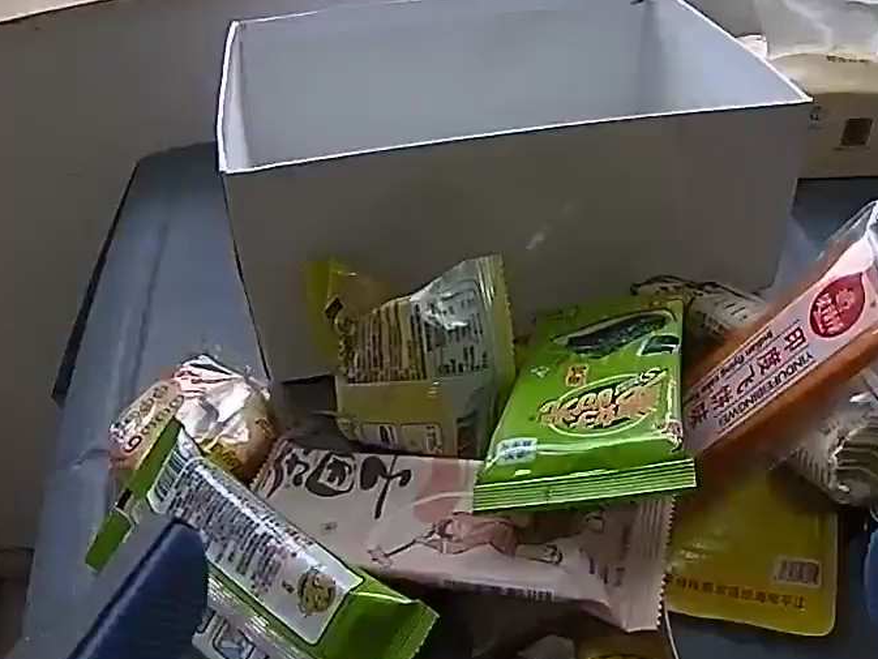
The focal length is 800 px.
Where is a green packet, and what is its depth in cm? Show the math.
Pixel: (590, 423)
Edge pixels: (502, 410), (680, 394)
Size in the image = sqrt((680 - 502)^2 + (410 - 394)^2) = 179 px
True size: about 7.0 cm
Depth = focal length * true size / size in the image = 800 * 7.0 / 179 = 31.3 cm
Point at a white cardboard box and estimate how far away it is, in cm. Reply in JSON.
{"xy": [596, 135], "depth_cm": 35.5}
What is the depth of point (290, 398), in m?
0.390
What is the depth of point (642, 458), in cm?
27.3
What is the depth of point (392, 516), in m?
0.303
